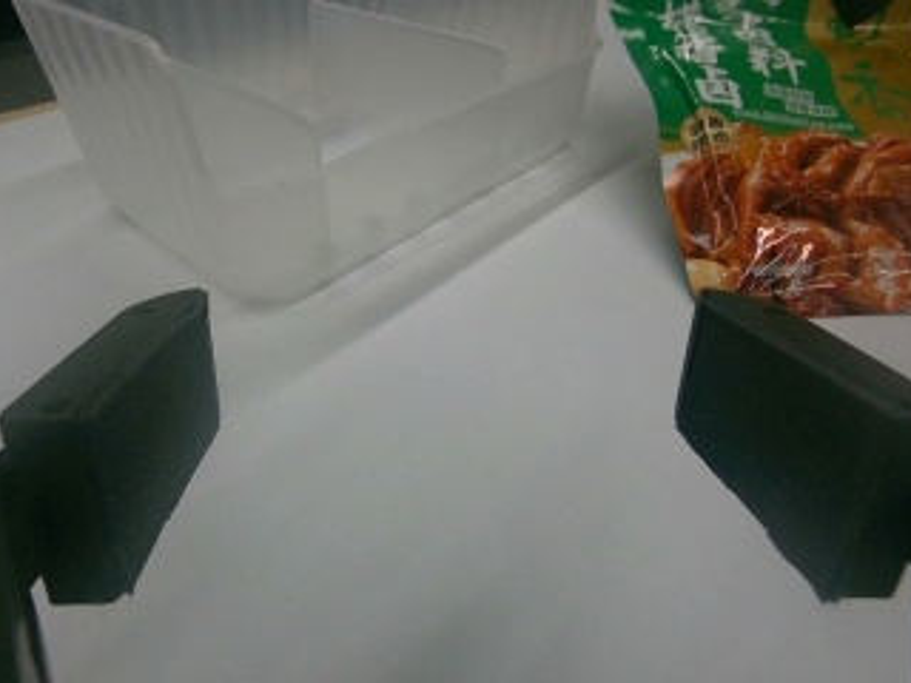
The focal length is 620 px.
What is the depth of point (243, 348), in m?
0.212
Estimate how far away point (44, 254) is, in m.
0.261
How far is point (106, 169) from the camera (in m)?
0.263
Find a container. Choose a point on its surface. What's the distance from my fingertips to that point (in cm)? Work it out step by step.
Where the fingertips would meet: pixel (437, 315), depth ≈ 10.8 cm
Container: pixel (294, 126), depth ≈ 21.0 cm
Ahead = object depth − fingertip depth = 21.0 − 10.8 = 10.2 cm
Right of the fingertips ≈ -4.4 cm
Down from the fingertips ≈ -6.9 cm
Distance = √(ahead² + right² + down²) = √(10.2² + (-4.4)² + (-6.9)²) = 13.1 cm
